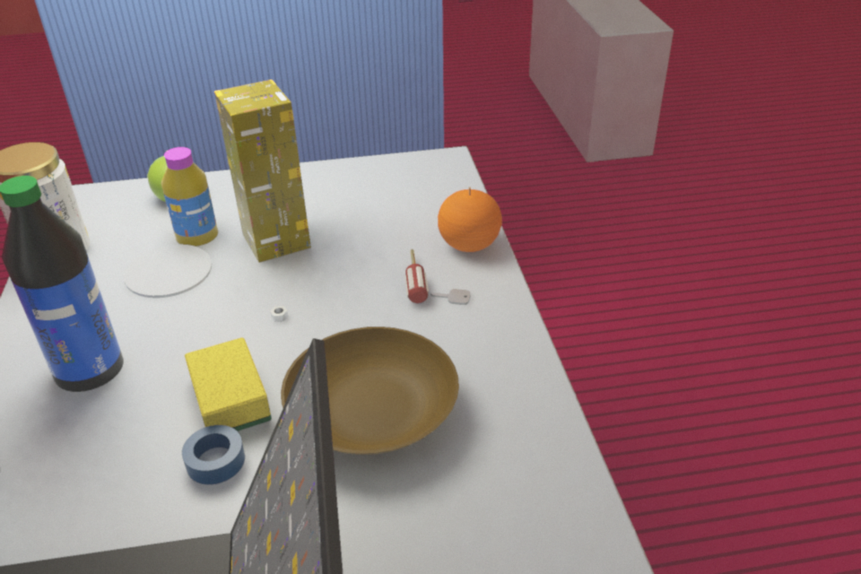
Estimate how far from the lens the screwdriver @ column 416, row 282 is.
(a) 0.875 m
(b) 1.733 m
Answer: a
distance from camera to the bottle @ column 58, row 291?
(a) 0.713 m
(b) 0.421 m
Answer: a
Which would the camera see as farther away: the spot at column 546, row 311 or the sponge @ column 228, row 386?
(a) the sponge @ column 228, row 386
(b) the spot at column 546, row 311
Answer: b
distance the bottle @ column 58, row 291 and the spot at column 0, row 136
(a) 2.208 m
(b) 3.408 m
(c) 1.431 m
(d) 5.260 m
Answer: a
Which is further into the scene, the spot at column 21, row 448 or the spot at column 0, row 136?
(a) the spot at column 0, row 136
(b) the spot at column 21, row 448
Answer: a
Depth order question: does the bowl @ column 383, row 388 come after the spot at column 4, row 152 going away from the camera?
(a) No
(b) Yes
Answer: a
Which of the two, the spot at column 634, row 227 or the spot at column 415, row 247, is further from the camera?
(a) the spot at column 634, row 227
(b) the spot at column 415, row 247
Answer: a
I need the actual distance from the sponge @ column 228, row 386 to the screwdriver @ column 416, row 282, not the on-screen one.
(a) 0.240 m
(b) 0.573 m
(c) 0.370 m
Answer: a
